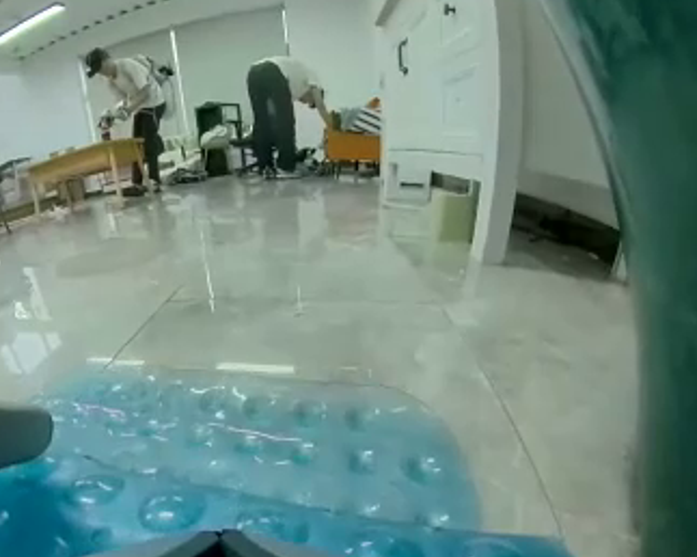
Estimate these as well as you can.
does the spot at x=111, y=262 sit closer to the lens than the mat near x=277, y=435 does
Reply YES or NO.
NO.

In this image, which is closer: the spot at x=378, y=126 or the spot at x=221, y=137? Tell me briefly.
The spot at x=378, y=126 is in front.

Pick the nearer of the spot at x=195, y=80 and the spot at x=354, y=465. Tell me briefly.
The spot at x=354, y=465, I think.

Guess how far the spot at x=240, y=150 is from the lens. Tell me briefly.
14.5 feet from the camera.

